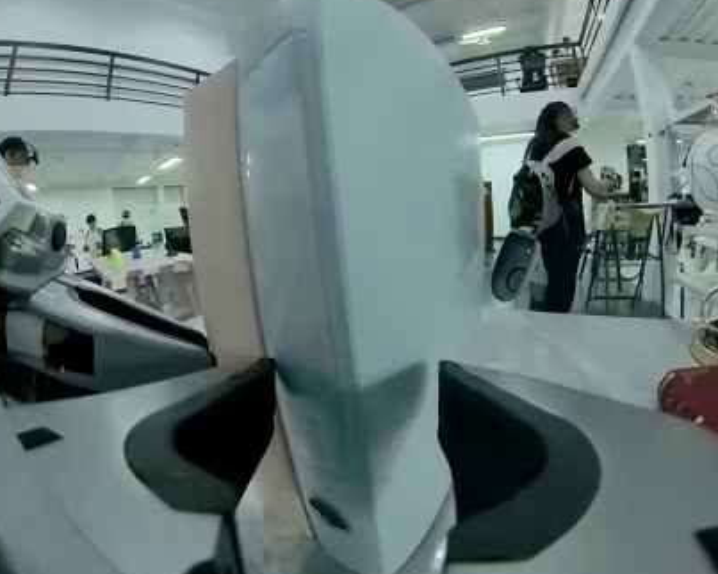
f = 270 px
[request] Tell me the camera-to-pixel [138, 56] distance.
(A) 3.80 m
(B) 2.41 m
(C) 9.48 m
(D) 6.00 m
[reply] (B) 2.41 m
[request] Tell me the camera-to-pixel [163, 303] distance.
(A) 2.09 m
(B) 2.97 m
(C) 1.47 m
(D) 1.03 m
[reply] (C) 1.47 m
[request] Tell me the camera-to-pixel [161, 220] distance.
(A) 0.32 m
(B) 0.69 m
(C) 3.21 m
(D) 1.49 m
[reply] (D) 1.49 m
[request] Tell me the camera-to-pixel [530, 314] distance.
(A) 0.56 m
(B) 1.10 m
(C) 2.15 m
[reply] (A) 0.56 m
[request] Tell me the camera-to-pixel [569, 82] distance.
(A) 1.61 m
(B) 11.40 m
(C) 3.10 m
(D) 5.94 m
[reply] (C) 3.10 m
